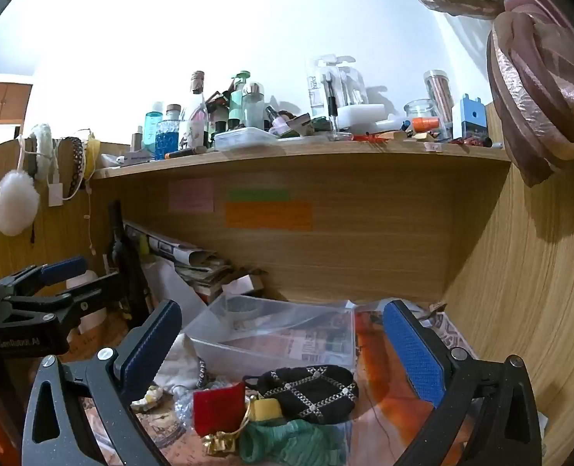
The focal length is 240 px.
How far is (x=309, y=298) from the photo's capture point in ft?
1.801

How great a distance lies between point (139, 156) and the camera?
15.58 inches

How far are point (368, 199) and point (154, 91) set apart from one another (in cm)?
70.6

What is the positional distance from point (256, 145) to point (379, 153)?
15.3 centimetres

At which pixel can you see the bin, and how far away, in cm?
(288, 351), 39.9 cm

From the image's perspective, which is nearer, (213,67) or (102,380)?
(102,380)

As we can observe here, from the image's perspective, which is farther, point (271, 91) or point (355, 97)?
point (271, 91)

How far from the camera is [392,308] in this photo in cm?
10.0

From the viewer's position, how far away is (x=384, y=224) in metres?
0.476

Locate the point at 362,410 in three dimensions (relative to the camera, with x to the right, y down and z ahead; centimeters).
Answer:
(10.5, 24.2, 24.8)

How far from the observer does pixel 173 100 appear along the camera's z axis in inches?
22.11

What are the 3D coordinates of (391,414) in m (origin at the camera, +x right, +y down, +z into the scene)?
(0.142, 0.244, 0.230)

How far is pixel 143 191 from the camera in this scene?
59.0cm

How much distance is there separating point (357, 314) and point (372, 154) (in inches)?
15.10

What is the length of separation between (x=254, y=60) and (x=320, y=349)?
679 millimetres

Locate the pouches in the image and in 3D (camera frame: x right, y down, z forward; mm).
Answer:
(308,394), at (28, 207, 255)

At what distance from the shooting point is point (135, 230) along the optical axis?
0.473m

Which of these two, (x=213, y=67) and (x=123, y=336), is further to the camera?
(x=213, y=67)

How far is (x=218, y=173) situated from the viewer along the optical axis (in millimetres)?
514
